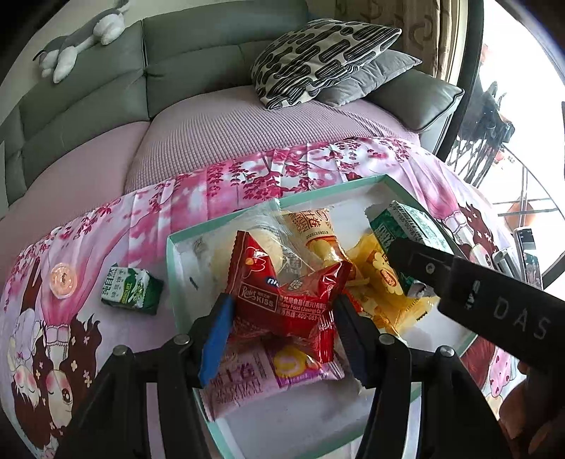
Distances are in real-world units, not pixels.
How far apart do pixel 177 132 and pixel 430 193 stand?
541 mm

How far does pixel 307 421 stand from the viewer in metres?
0.129

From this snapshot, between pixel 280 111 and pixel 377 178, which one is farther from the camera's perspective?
pixel 280 111

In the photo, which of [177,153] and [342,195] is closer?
[342,195]

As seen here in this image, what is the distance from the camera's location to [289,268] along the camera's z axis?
15.3 centimetres

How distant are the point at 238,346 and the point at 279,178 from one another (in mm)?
233

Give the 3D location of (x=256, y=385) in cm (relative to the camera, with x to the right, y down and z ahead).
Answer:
(-1.6, 9.4, 12.1)

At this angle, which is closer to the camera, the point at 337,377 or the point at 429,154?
the point at 337,377

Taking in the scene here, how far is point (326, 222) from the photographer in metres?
0.200

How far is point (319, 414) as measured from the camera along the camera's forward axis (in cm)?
13.2

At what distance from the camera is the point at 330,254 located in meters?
0.174

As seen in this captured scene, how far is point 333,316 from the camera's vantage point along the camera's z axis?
0.364 feet

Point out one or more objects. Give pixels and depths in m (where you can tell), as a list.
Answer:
- crinkled red foil snack packet (290, 293)
- pink plastic roll-cake wrapper (268, 378): 0.123 m

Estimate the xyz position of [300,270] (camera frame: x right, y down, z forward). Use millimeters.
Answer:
(14, 20, 155)

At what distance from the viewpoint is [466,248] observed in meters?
0.223

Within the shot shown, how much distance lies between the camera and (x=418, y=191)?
29.4 centimetres

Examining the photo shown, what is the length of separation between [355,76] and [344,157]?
0.336 m

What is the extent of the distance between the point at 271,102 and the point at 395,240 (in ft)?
1.539
